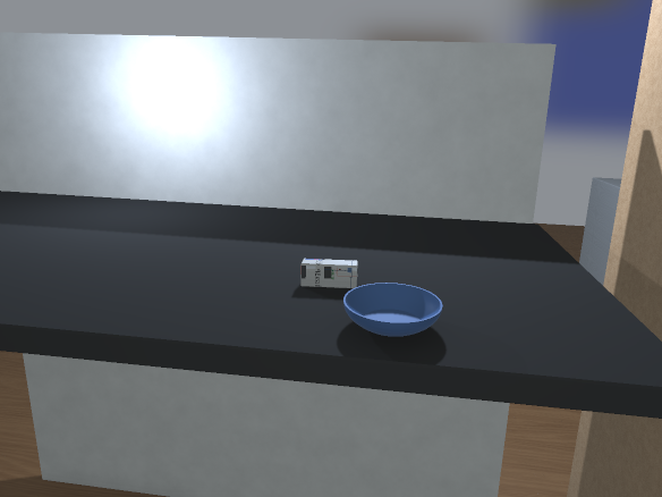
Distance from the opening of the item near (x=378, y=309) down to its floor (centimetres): 2.3 centimeters
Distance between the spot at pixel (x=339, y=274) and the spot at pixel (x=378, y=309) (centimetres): 8.4 centimeters
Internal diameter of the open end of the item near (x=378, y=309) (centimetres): 9.7 centimeters
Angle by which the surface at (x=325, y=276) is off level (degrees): 90°
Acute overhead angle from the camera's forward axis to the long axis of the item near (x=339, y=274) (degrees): 85°
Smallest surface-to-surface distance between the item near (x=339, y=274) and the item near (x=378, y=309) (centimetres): 5.4 centimeters
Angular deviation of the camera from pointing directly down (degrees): 73°
